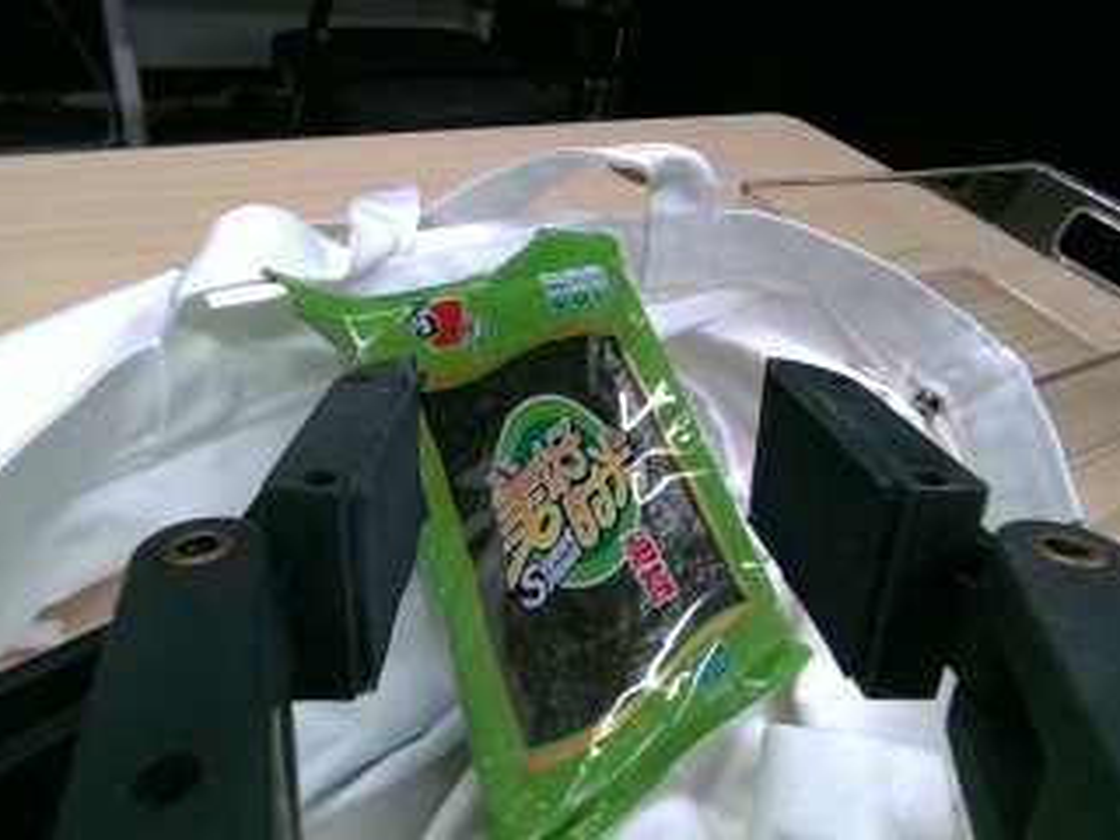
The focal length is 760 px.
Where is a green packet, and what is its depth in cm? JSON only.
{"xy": [617, 628], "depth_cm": 19.5}
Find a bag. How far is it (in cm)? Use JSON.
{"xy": [103, 428], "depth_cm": 15.8}
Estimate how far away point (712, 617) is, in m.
0.207
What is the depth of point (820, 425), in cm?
9.1
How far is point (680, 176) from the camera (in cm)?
25.3
